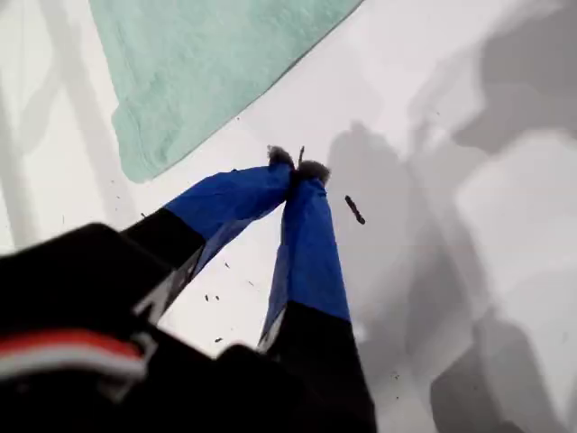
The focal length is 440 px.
- lens-to-point at (194, 67) distance (cm): 25
- lens-to-point at (353, 69) distance (cm): 20
- lens-to-point at (206, 101) distance (cm): 25
- lens-to-point at (439, 193) distance (cm): 18
- lens-to-point at (516, 120) distance (cm): 16
- lens-to-point at (471, 39) distance (cm): 17
- distance from camera to the point at (391, 205) (cm): 19
